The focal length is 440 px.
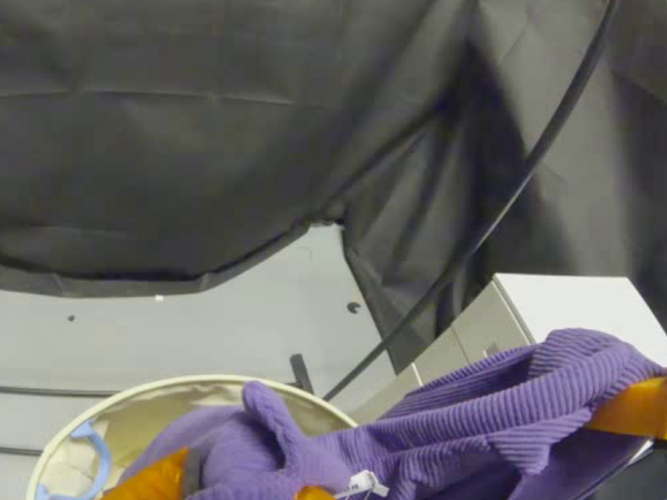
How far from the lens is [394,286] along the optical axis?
1336 millimetres

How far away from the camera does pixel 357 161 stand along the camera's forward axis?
52.43 inches

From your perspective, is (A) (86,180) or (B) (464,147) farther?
(B) (464,147)

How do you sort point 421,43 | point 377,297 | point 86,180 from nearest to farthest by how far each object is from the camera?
1. point 86,180
2. point 421,43
3. point 377,297

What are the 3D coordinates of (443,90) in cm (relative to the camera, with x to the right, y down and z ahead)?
(35.5, -52.0, 117.8)

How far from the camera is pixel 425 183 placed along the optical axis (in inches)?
52.74

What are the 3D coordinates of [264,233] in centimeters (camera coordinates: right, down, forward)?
(-19.5, -5.4, 120.1)

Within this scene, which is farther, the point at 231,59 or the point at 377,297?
the point at 377,297

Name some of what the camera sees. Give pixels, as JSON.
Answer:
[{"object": "purple ribbed garment", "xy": [418, 438]}, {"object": "round cream hamper", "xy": [94, 415]}]

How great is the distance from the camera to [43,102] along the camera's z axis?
660 millimetres

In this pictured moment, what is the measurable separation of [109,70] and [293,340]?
0.835 m

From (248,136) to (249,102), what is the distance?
0.301 ft

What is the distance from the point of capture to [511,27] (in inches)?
37.16

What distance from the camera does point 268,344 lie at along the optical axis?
1016mm

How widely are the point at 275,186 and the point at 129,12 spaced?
61.2cm

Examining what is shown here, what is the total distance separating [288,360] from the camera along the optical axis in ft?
3.297

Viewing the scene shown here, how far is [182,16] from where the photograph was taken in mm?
708

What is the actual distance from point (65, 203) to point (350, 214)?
3.111ft
